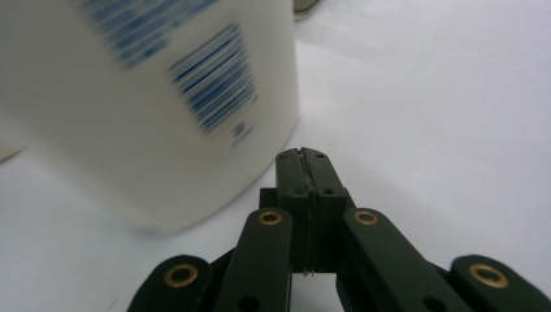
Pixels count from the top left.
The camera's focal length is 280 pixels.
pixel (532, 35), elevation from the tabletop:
0.0 centimeters
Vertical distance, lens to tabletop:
12.4 centimeters
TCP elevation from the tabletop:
2.2 centimeters
